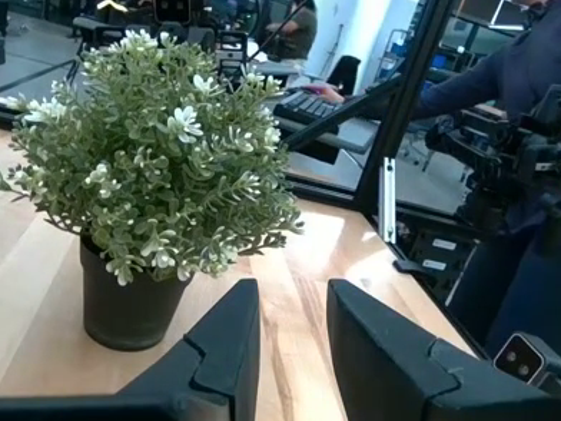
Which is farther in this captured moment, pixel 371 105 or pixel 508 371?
pixel 371 105

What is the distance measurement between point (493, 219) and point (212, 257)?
0.757 metres

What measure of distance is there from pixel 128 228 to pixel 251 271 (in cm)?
26.6

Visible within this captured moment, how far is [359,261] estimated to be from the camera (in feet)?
2.027

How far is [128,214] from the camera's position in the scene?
24.6 centimetres

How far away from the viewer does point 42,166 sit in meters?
0.262

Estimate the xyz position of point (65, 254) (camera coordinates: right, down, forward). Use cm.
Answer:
(-20.2, 4.1, 42.0)

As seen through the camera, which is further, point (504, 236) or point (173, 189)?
point (504, 236)

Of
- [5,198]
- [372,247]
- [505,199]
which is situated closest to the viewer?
[5,198]

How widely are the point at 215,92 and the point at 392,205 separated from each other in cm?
53.9

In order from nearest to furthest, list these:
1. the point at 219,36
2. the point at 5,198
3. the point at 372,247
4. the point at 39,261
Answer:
the point at 39,261, the point at 5,198, the point at 219,36, the point at 372,247

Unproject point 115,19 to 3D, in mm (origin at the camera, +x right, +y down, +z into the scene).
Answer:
(-193, -222, 527)

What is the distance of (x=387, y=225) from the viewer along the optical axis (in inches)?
28.97

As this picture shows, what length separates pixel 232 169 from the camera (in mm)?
271

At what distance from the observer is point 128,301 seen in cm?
31.0

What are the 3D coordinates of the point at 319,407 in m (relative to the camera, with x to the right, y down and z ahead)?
(0.029, 0.146, 0.344)

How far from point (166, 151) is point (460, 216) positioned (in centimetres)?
76.6

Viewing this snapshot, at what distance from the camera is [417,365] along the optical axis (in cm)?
6.6

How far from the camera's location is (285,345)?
0.399 meters

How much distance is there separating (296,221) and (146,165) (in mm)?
107

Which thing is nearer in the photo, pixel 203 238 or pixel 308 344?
pixel 203 238

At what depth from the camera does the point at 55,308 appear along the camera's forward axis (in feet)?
1.145

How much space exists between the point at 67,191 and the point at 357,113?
576 millimetres
